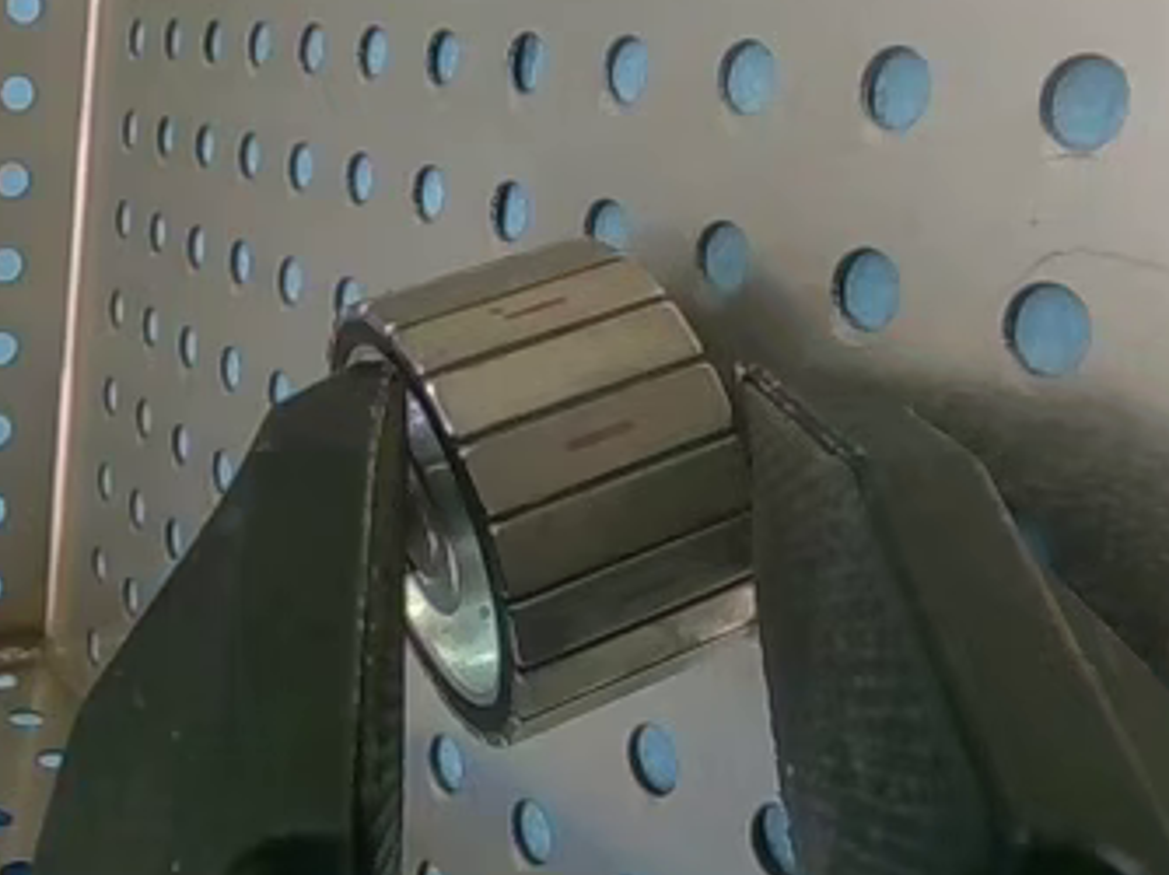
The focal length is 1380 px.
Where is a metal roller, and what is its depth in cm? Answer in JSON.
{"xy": [575, 449], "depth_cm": 9.3}
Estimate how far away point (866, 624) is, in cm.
7.3
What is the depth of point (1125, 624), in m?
0.086
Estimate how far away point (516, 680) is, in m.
0.093
